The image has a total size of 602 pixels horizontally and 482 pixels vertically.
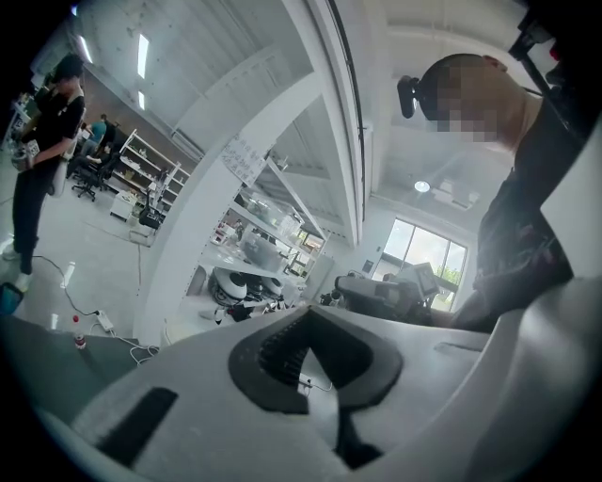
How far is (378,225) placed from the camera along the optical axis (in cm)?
548.6

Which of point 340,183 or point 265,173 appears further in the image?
point 340,183

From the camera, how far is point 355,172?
2.205 meters

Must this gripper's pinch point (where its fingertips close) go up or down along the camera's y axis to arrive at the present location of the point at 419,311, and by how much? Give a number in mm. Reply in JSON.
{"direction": "down", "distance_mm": 74}

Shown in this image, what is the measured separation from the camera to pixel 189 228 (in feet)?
2.066

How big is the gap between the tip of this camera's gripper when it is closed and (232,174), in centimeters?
84.8

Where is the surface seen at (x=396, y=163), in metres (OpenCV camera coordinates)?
(3.365, -2.734, 4.216)

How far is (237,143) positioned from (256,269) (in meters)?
1.112

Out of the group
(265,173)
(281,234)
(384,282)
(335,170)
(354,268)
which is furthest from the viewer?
(354,268)

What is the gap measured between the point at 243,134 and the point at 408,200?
638.5 cm

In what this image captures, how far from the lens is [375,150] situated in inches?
155.41

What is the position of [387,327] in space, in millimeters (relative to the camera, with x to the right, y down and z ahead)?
(49, 51, 67)

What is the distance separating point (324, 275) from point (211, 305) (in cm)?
464.6

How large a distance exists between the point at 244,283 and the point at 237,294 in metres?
0.134

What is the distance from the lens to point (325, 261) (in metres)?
5.439

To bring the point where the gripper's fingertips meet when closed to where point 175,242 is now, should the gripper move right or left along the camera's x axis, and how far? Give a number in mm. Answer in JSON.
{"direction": "left", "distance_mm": 662}

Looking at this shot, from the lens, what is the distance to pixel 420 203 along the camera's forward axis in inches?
184.72

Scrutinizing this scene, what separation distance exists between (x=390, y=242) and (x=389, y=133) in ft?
13.266

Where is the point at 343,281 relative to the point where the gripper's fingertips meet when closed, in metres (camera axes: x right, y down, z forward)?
(0.060, 0.018, 0.116)

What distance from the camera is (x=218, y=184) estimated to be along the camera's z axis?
67.8 cm

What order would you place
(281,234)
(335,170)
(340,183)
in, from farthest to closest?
(340,183) > (335,170) > (281,234)

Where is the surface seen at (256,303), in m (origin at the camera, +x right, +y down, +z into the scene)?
(-0.532, 0.738, 1.499)

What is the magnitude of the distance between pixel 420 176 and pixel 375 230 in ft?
8.875

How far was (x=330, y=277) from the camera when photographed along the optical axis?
543.6 cm

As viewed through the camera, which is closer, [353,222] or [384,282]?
[384,282]

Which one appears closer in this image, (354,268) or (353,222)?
(353,222)

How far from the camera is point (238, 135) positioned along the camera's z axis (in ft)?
2.089
